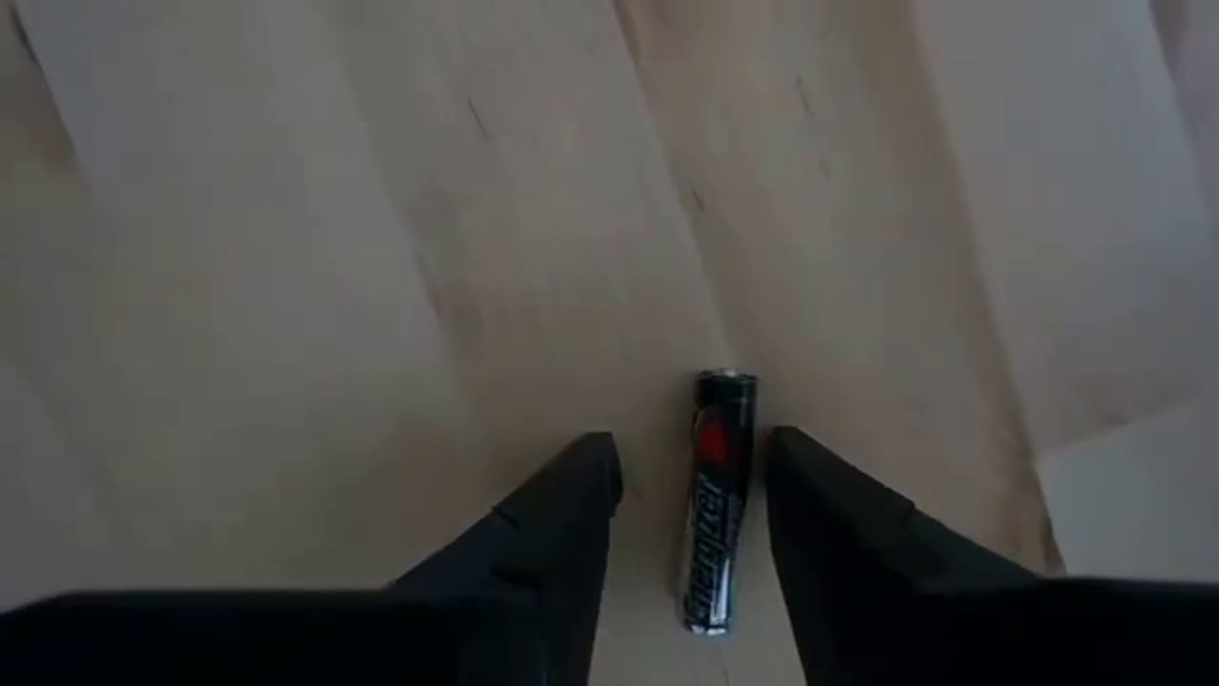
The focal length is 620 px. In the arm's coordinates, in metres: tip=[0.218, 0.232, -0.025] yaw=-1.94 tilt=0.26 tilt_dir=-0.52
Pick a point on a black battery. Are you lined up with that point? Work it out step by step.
Black battery: pixel (719, 500)
Spot straight below the gripper: (674, 450)
Offset right in the picture: about 0.004 m
Offset up in the picture: about -0.003 m
Picture right, in the arm's axes = (cos(yaw), sin(yaw)) = (cos(-1.94), sin(-1.94)) = (-0.361, -0.933)
Picture up, in the arm's axes = (-sin(yaw), cos(yaw)) = (0.933, -0.361)
Move = offset right * picture right + offset up * picture up = 0.004 * (-0.361, -0.933) + (-0.003) * (0.933, -0.361) = (-0.004, -0.003) m
Target = tip + move = (0.218, 0.232) + (-0.004, -0.003) = (0.214, 0.229) m
Length of the move = sqrt((-0.004)^2 + (-0.003)^2) = 0.005 m
Lined up (within 0.02 m)? 0.005 < 0.02, so yes
